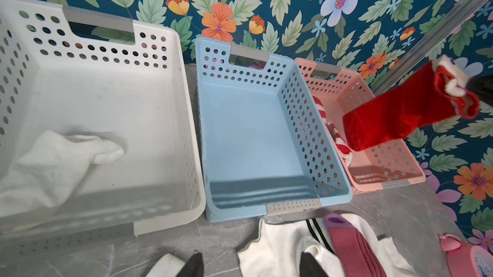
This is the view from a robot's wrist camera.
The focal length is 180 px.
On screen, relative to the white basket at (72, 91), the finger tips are lower.
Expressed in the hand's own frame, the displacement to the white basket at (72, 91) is 27.4 centimetres left, 4.7 centimetres up and 22.7 centimetres forward.
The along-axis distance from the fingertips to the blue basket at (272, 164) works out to 24.3 centimetres.
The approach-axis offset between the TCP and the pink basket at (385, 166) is 30.8 centimetres.
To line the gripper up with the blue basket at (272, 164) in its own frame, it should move 3.2 centimetres right and 8.0 centimetres down.
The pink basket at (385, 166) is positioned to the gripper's right.
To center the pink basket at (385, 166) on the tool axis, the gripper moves 30.2 centimetres right and 12.1 centimetres down.
